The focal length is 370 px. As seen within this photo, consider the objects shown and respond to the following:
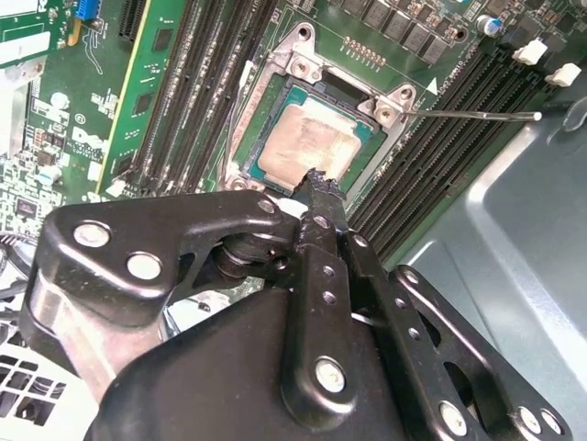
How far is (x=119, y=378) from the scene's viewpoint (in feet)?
0.18

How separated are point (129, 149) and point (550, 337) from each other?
0.641ft

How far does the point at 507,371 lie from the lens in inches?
3.70

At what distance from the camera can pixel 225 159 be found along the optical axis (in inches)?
7.66

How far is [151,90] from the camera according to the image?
0.534 feet

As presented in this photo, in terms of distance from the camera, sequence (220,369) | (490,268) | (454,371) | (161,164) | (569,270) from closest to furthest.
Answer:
(220,369) → (454,371) → (569,270) → (490,268) → (161,164)

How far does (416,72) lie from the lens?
0.552 ft

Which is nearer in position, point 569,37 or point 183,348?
point 183,348

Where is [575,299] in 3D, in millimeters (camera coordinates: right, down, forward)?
(105, 30, 133)

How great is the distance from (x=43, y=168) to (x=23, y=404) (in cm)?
14.6

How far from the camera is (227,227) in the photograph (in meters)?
0.10

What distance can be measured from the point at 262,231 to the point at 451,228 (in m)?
0.14

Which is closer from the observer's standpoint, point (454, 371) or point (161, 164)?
point (454, 371)

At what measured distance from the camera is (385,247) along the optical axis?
22.7cm

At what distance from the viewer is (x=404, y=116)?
0.18 metres

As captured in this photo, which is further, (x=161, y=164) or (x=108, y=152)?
(x=161, y=164)

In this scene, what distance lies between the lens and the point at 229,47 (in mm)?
163

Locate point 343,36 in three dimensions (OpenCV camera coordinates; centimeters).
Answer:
(2.3, -8.1, 16.0)

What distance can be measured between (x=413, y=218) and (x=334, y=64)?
0.10 metres

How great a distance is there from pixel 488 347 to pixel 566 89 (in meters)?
0.14

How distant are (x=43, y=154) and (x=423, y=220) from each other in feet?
0.70

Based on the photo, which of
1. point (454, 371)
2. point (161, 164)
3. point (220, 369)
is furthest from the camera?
point (161, 164)

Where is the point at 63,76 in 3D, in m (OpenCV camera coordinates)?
(-0.109, -0.068, 0.172)
